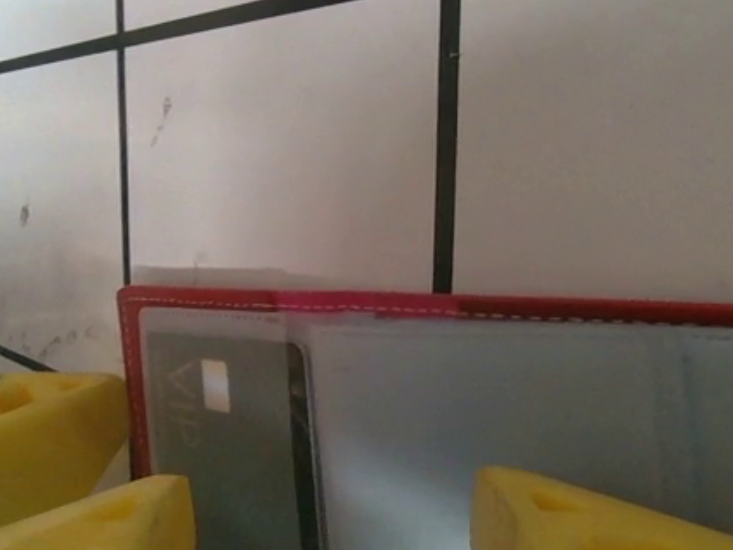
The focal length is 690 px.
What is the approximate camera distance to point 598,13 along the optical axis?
0.10 meters

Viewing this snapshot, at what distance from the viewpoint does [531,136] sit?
0.10 metres

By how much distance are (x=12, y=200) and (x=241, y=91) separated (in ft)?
0.40

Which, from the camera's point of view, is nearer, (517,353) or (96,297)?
(517,353)

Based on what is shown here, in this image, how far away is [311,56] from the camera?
13.1 centimetres

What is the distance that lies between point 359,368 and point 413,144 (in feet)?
0.13

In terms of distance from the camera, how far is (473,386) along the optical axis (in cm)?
10.7

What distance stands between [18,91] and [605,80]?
189mm

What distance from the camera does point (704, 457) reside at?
8.9 cm

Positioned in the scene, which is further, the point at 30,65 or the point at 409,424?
the point at 30,65

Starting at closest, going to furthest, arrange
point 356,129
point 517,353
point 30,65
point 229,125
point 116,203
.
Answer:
point 517,353 < point 356,129 < point 229,125 < point 116,203 < point 30,65

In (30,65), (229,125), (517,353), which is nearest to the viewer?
(517,353)

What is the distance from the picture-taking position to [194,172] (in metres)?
0.16

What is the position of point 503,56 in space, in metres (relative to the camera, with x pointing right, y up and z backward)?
(0.021, 0.034, -0.106)

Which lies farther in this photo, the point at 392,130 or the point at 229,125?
the point at 229,125

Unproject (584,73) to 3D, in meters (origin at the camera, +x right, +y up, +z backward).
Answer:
(0.031, 0.029, -0.099)

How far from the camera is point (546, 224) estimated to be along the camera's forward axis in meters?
0.10

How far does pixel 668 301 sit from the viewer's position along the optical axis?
95mm

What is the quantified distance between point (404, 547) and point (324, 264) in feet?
0.17

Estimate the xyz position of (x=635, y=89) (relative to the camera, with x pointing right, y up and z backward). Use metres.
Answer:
(0.036, 0.025, -0.095)

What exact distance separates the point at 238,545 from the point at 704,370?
10.4cm

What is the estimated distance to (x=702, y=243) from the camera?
0.301ft

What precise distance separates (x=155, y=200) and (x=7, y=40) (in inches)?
3.83
